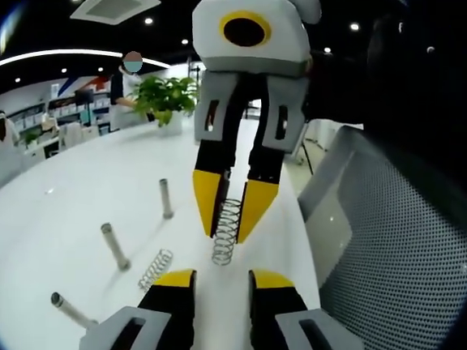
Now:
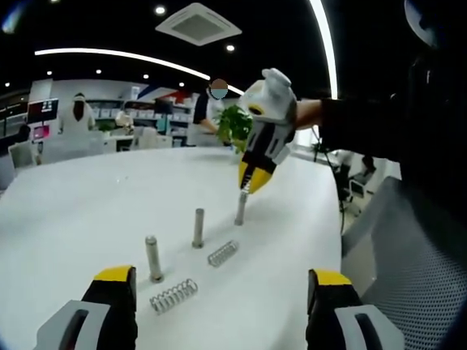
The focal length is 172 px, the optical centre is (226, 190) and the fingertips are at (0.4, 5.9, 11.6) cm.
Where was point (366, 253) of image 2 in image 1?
[334, 211]
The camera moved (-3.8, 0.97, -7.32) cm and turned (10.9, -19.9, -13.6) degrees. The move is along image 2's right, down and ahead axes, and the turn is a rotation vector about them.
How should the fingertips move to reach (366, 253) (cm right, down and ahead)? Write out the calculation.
In image 1: (334, 211)
Lens distortion: too large to triangulate
Depth ≈ 21.3 cm
Right of the camera ≈ 24.7 cm
Down from the camera ≈ 11.1 cm
From the fingertips = (right, down, depth) - fingertips = (24.7, 11.1, 21.3) - (0.4, 5.9, 11.6) = (24.3, 5.2, 9.7) cm
If I closed now, would that point be between the fingertips? no
